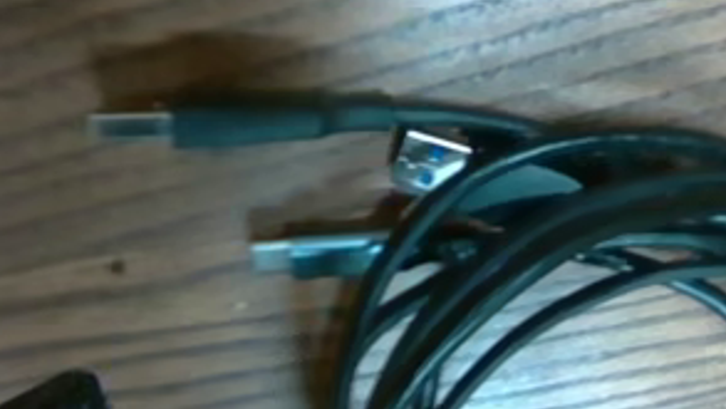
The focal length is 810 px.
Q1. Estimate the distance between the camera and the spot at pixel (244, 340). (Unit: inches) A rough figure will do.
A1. approx. 7 inches

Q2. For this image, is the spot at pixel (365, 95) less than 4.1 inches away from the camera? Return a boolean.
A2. false

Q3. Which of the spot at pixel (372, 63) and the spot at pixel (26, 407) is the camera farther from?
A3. the spot at pixel (372, 63)

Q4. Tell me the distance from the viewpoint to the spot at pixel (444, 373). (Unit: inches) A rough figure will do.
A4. approx. 7 inches

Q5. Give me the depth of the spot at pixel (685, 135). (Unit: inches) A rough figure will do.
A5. approx. 6 inches

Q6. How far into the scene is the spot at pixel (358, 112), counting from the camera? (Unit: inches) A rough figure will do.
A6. approx. 6 inches

